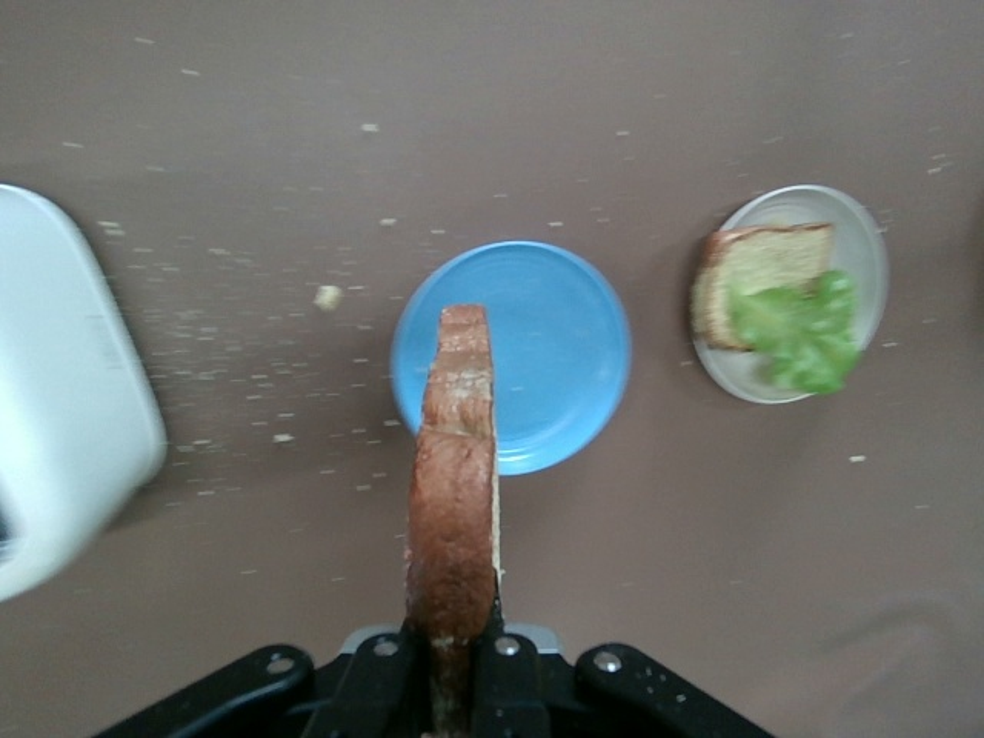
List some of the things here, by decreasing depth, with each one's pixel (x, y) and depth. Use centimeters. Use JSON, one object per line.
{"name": "white plate", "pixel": [860, 249], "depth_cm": 54.3}
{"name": "green lettuce leaf", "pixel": [811, 346], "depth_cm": 52.1}
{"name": "blue plate", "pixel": [560, 334], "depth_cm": 51.2}
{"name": "bread crumb", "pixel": [328, 299], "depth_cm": 46.8}
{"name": "white toaster", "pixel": [82, 429], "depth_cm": 34.2}

